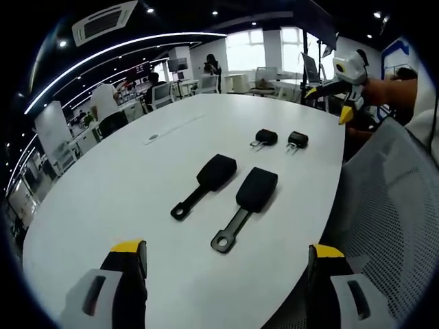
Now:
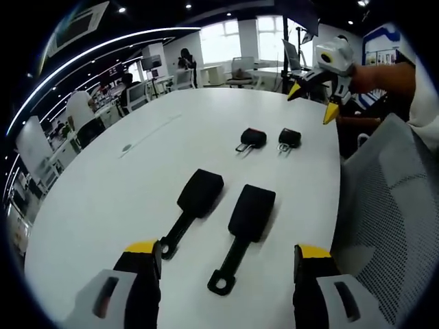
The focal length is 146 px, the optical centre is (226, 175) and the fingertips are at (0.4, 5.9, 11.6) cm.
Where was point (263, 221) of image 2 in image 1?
[265, 197]
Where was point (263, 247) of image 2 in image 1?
[263, 217]
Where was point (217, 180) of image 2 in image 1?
[231, 163]
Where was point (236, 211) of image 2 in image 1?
[244, 186]
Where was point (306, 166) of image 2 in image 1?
[310, 163]
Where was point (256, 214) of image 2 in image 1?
[260, 188]
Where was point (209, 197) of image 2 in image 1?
[223, 176]
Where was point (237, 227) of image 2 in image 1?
[243, 198]
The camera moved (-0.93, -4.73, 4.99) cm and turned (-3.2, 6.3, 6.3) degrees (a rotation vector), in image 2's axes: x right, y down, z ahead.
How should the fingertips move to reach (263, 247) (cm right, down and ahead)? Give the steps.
Match in image 1: (263, 217)
Lens distortion: too large to triangulate
Depth by eye ≈ 17.4 cm
Right of the camera ≈ 5.0 cm
Down from the camera ≈ 9.7 cm
Offset = (right, down, depth) - fingertips = (5.0, 9.7, 17.4) - (0.4, 5.9, 11.6) = (4.6, 3.8, 5.8) cm
Would the fingertips close on that exact spot? no
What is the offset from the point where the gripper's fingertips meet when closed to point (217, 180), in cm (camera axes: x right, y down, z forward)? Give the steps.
Match in image 1: (231, 163)
Lens distortion: small
With the camera's turn undone = (231, 163) rotated by (3.2, -6.3, -6.3) degrees = (213, 155)
Parallax in y = 155 - 180 = -25 px
Pixels from centre = 155 - 175 = -20 px
Depth = (focal length · move down - pixels from centre · move ahead) / parallax = (146 · (-4.73) - (-20) · 4.99) / (-25) = (-690.58 - (-99.8)) / (-25) = -590.78 / (-25) = 23.6 cm
Right of the camera = (x - centre x) · depth / focal length = (217 - 226) · 23.6 / 146 = -1.5 cm
Down from the camera = (y - centre y) · depth / focal length = (180 - 175) · 23.6 / 146 = 0.8 cm
Offset = (right, down, depth) - fingertips = (-1.5, 0.8, 23.6) - (0.4, 5.9, 11.6) = (-1.9, -5.1, 12.0) cm
Would the fingertips close on that exact spot? no
